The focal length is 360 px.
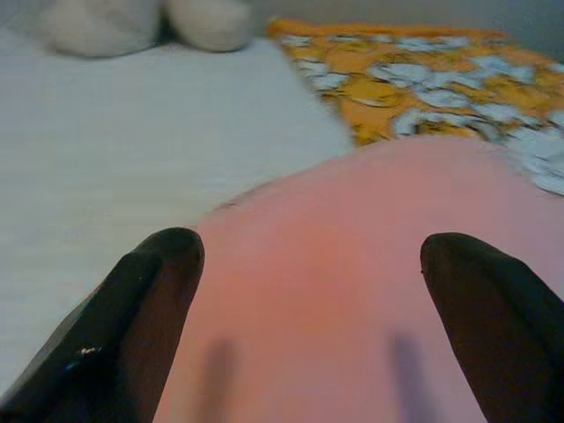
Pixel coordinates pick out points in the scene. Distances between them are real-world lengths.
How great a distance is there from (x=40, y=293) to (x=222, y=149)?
0.999 feet

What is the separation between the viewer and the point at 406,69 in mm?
842

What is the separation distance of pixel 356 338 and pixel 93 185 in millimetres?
414

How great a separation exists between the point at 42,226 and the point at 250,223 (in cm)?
29.7

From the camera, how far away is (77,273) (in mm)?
345

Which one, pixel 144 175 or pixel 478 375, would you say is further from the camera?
pixel 144 175

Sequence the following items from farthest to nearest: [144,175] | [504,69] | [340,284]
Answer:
1. [504,69]
2. [144,175]
3. [340,284]

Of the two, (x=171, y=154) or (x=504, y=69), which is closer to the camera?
(x=171, y=154)

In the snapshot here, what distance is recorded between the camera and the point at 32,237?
1.238 feet

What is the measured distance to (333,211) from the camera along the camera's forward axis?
0.721 ft

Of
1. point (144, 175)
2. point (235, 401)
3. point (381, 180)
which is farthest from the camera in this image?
point (144, 175)

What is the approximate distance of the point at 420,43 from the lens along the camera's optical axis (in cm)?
100.0

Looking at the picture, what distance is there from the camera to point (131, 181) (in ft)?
1.53

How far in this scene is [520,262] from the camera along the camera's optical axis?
0.256ft

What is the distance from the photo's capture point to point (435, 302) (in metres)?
0.10

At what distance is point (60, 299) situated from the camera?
1.054 ft

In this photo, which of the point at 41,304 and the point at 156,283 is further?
the point at 41,304

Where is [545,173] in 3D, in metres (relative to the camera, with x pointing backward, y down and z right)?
(-0.520, -0.057, 0.380)

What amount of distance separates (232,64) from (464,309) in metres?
0.84

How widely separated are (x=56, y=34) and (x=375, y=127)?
28.78 inches

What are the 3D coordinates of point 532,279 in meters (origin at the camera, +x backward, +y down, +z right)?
(-0.071, 0.014, 0.050)

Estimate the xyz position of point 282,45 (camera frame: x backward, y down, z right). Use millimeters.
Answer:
(-928, -432, -4)

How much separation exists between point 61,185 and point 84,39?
51.8 centimetres
